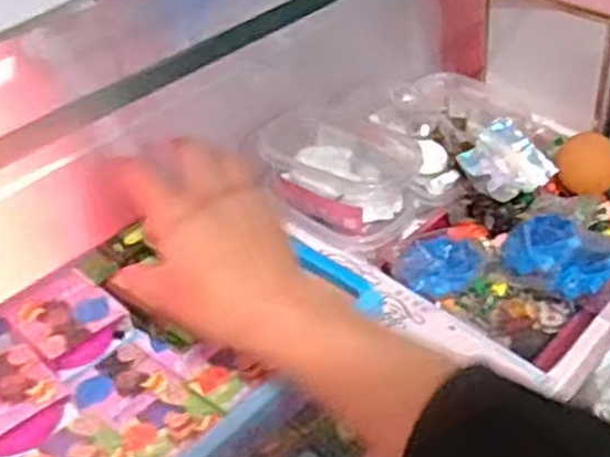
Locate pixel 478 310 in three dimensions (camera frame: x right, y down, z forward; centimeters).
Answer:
(13.0, 6.0, 58.1)

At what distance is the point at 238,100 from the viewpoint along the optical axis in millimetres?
669

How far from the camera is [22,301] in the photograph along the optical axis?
52.5 centimetres

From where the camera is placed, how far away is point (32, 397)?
472 millimetres

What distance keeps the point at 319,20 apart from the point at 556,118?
234 millimetres

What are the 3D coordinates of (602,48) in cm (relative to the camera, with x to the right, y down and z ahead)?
(25.1, -15.2, 62.9)

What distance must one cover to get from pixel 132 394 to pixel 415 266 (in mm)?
202

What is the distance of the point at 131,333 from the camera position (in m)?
0.529

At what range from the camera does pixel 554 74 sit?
68.0 centimetres

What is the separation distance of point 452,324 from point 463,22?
362 mm

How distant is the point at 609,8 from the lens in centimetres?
60.5

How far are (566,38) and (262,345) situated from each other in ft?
1.367

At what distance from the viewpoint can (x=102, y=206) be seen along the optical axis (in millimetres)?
551

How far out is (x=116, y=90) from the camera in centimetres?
28.3

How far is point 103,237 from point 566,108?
1.324ft

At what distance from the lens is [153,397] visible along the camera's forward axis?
49.2cm

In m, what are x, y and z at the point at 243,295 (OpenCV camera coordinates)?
(-0.028, 0.033, 0.411)
